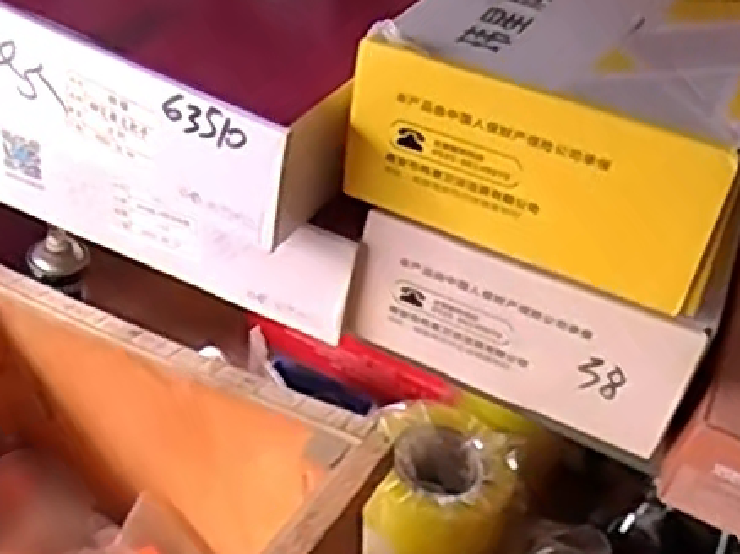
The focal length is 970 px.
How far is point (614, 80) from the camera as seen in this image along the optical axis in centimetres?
43.5

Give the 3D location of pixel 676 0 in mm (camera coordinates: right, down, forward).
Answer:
(167, -151, 529)

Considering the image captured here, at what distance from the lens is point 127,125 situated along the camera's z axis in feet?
1.57

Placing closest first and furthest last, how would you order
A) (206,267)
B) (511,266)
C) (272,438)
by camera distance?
1. (511,266)
2. (206,267)
3. (272,438)

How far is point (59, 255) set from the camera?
3.476 feet

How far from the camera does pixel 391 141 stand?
1.516 feet

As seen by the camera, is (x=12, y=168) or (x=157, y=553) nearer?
(x=12, y=168)

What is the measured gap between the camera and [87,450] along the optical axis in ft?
2.23

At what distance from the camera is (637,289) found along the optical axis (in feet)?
1.45

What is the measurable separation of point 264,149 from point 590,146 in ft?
0.48

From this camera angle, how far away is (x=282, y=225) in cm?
47.6

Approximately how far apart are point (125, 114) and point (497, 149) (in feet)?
0.60

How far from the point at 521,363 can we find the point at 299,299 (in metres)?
0.12

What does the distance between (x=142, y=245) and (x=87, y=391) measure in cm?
15.1

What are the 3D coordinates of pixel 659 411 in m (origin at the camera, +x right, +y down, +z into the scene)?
(0.141, 0.065, 0.480)

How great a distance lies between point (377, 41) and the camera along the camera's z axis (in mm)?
439

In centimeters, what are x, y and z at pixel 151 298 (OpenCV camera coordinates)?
(-24.8, 2.4, 109.3)

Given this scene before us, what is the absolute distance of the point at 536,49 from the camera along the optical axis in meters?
0.46

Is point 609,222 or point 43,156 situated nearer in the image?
point 609,222

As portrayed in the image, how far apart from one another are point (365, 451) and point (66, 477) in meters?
0.29

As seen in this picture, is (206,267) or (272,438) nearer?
(206,267)

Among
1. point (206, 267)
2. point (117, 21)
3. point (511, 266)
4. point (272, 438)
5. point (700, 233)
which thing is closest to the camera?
point (700, 233)

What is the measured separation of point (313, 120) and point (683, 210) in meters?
0.17
